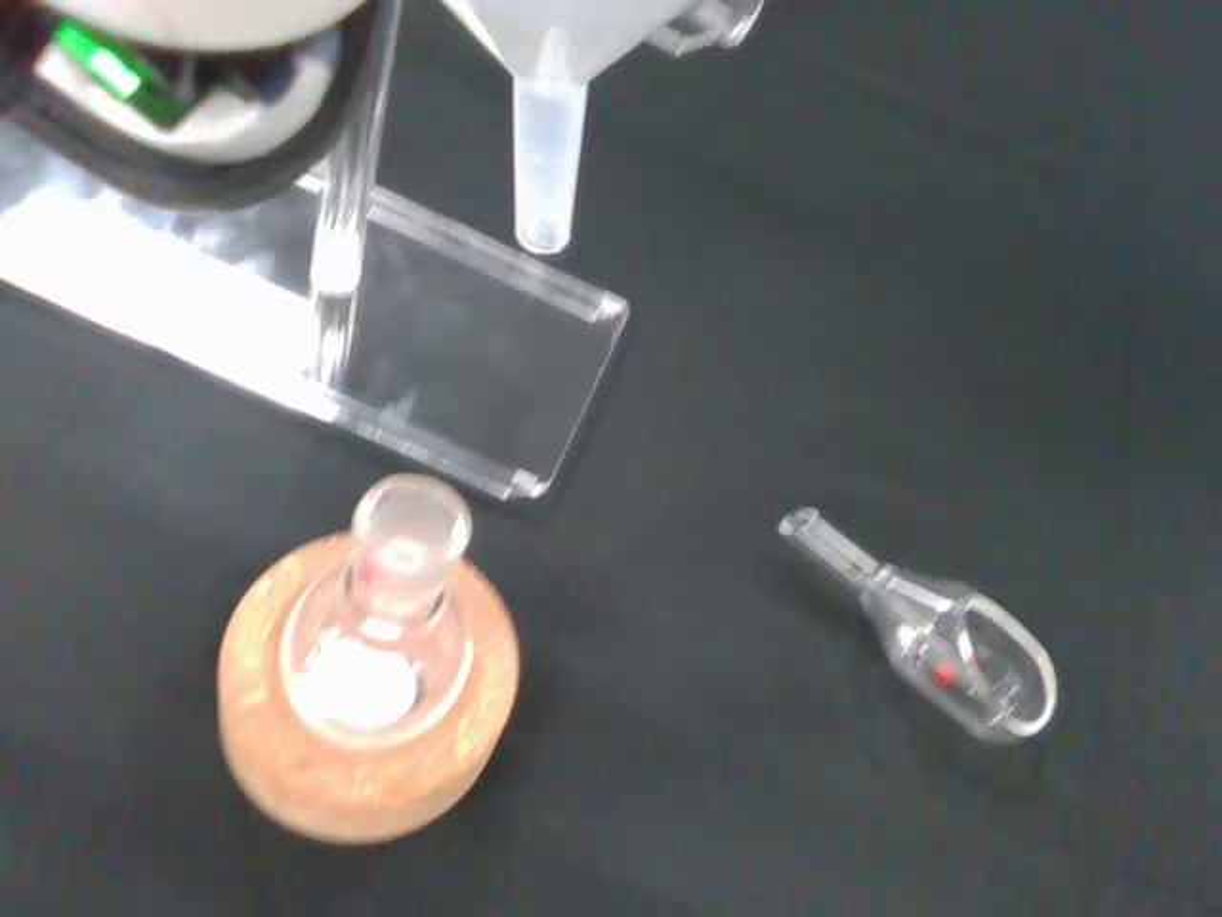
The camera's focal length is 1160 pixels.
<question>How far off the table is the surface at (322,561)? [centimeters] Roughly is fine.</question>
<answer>Measured up from the table, the surface at (322,561) is at 3 centimetres.</answer>
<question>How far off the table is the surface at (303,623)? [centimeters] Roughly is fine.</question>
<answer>Measured up from the table, the surface at (303,623) is at 4 centimetres.</answer>
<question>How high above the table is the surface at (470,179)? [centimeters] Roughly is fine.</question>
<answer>Relative to the table, the height of the surface at (470,179) is 0 centimetres.</answer>
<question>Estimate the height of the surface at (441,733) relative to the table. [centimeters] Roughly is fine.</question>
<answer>The surface at (441,733) is 3 centimetres above the table.</answer>
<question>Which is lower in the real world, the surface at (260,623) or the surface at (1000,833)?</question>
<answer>The one that's lower is the surface at (1000,833).</answer>
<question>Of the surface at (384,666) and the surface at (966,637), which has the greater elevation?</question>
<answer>Of the surface at (384,666) and the surface at (966,637), the surface at (384,666) is higher.</answer>
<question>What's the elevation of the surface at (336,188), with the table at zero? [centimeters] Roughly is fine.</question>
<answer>Measured up from the table, the surface at (336,188) is at 5 centimetres.</answer>
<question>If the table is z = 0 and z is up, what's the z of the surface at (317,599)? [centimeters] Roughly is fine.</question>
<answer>Measured up from the table, the surface at (317,599) is at 4 centimetres.</answer>
